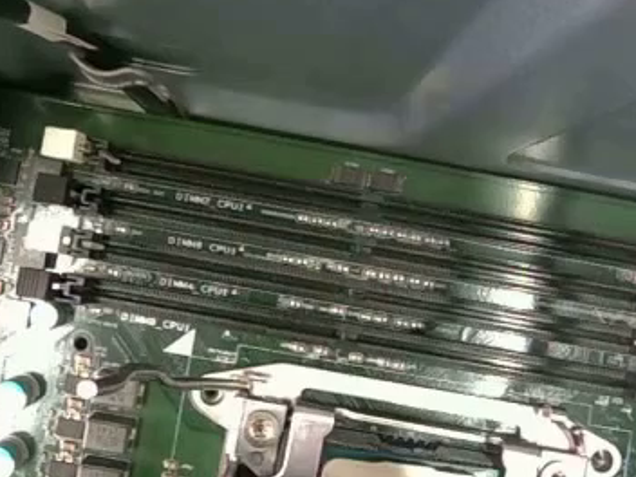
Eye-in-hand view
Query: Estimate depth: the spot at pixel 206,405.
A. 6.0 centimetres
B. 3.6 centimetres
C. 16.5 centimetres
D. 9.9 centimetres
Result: C
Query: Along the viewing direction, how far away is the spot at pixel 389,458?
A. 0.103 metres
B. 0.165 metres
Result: B
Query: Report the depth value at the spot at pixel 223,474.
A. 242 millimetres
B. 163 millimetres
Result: B
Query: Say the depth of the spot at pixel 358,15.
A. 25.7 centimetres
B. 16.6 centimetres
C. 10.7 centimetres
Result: C
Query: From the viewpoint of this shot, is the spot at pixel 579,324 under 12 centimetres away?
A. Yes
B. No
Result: B
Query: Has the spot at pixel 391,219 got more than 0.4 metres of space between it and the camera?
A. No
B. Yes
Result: A
